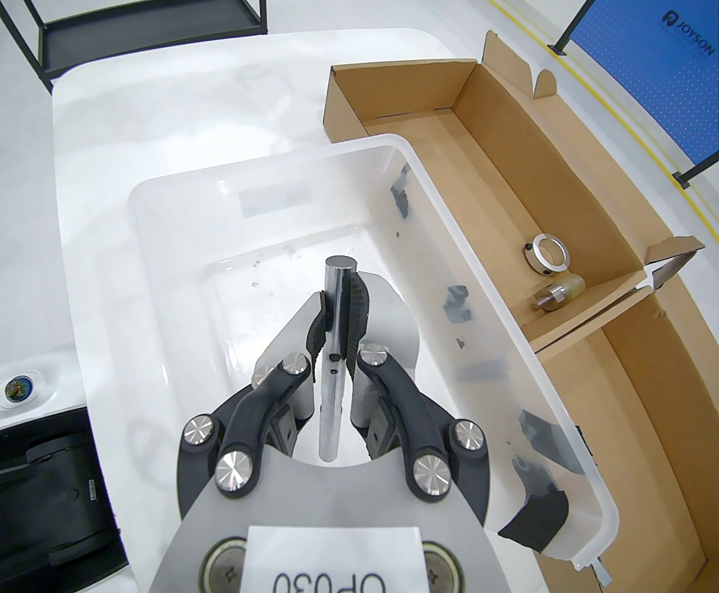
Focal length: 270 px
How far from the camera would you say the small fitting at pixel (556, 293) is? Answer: about 27.5 centimeters
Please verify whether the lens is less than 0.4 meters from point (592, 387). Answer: yes
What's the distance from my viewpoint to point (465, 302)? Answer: about 19.9 centimeters
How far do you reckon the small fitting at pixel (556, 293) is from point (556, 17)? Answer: about 312.6 centimeters
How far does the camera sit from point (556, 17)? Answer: about 189.0 centimeters
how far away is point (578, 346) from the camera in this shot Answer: about 28.1 centimeters
